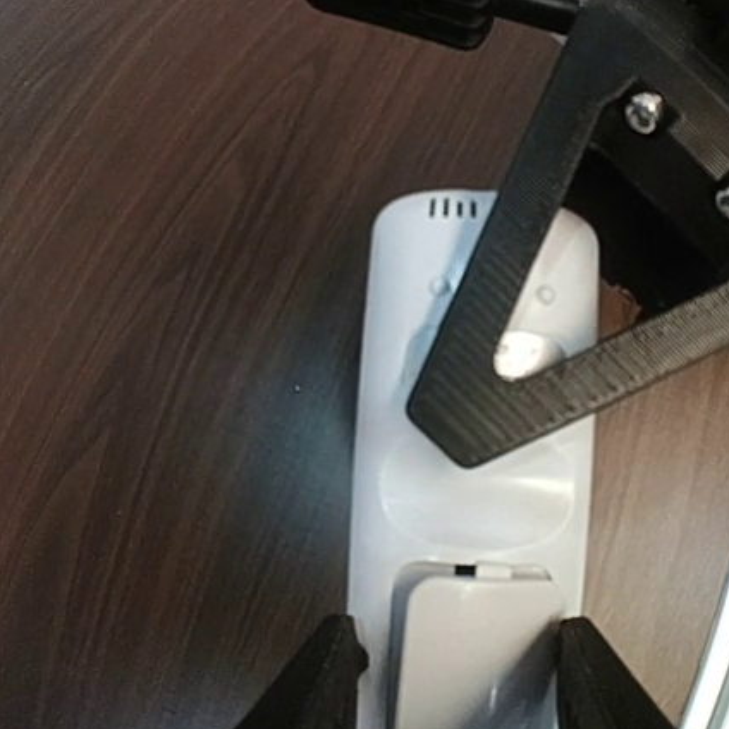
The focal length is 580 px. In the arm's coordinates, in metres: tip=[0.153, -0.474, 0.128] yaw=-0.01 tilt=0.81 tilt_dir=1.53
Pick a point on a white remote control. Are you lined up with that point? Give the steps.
White remote control: at (480, 482)
Going straight down, the gripper lands at: (456, 644)
Gap right in the image ≈ 0.004 m
Gap up in the image ≈ 0.029 m
Image right, in the arm's axes = (cos(yaw), sin(yaw)) = (cos(-0.01), sin(-0.01)) = (1.000, -0.010)
Image up, in the arm's axes = (-sin(yaw), cos(yaw)) = (0.010, 1.000)
Move = gap right × image right + gap up × image up = 0.004 × (1.000, -0.010) + 0.029 × (0.010, 1.000) = (0.004, 0.029) m
New position = tip + move = (0.153, -0.474) + (0.004, 0.029) = (0.157, -0.445) m
Distance to move = √(0.004² + 0.029²) = 0.029 m
Lined up (within 0.02 m)? 0.029 ≥ 0.02, so no
